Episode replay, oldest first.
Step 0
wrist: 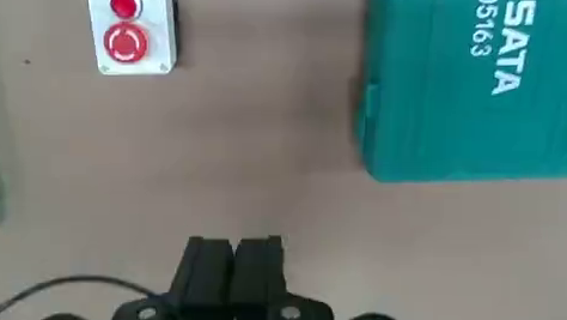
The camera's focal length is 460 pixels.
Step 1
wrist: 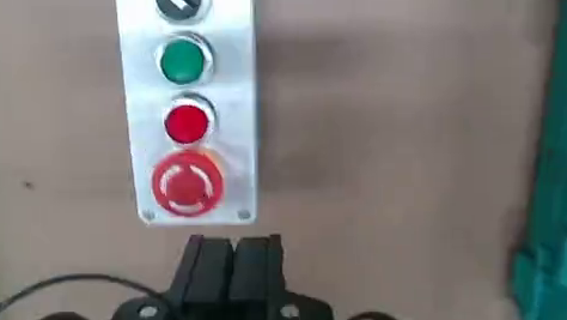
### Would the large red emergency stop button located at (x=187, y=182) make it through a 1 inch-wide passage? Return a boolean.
false

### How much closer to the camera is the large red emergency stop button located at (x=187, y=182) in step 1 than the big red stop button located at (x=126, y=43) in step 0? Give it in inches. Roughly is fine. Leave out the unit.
7

